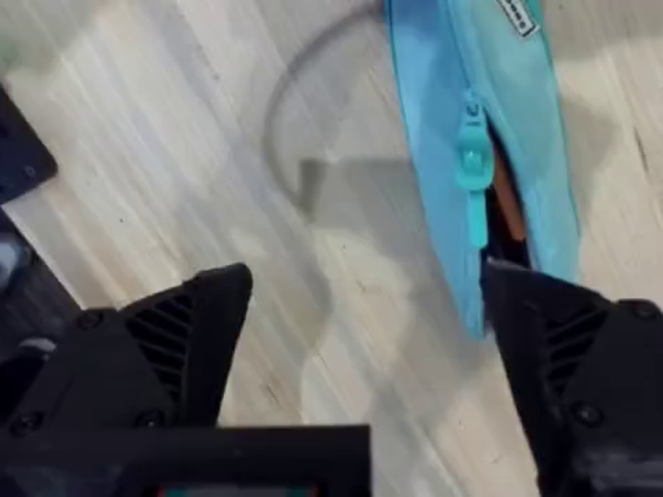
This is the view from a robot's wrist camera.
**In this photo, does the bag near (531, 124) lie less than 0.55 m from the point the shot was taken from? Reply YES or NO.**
YES

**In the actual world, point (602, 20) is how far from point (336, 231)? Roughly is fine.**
approx. 0.21 m

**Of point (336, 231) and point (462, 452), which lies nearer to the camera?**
point (336, 231)

